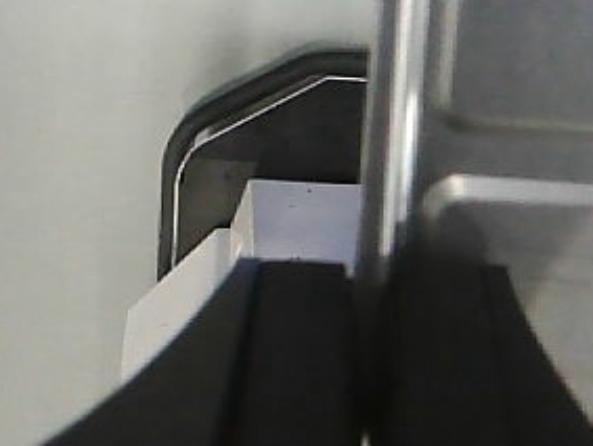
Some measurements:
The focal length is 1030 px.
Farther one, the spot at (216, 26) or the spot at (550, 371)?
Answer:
I'd go with the spot at (216, 26).
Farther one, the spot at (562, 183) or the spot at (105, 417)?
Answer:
I'd go with the spot at (562, 183).
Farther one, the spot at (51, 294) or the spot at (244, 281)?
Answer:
I'd go with the spot at (51, 294).
